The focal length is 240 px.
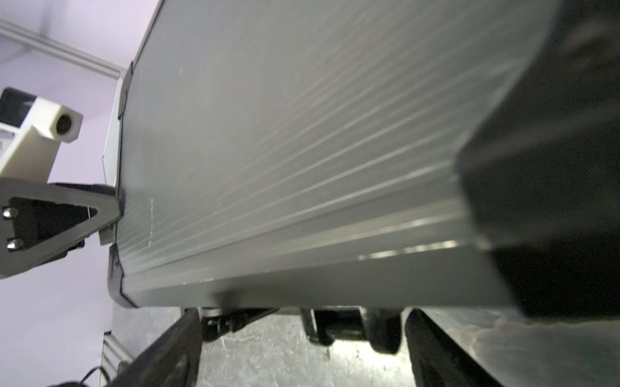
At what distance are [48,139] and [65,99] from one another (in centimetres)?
69.7

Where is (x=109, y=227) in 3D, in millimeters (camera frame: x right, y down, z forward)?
(-172, 27, 198)

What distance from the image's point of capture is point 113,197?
0.634ft

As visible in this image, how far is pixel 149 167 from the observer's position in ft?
0.529

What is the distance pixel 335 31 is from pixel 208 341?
11.7 cm

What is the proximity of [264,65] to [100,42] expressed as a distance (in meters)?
0.882

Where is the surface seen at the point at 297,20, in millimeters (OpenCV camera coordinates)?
(-4, -51, 74)

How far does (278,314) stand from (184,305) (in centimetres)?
10.4

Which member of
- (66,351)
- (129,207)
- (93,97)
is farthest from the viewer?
(93,97)

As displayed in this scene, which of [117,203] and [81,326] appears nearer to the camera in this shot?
[117,203]

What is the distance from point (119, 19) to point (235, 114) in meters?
0.765

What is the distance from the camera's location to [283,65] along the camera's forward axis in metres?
0.076

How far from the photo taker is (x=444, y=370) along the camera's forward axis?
0.069m

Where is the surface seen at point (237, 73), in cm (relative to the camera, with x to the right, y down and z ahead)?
(-2.9, -4.5, 9.4)

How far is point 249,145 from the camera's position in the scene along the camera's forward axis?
83mm

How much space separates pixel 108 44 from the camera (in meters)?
0.653

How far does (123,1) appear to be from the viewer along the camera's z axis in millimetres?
535

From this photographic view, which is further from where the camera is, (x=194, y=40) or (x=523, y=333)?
(x=194, y=40)

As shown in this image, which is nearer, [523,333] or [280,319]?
[523,333]

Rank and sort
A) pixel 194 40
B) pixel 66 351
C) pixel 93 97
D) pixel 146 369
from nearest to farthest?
pixel 146 369 → pixel 194 40 → pixel 66 351 → pixel 93 97

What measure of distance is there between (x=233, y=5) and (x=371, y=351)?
187 mm

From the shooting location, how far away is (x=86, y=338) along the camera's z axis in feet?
2.024

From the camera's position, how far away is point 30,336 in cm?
55.1
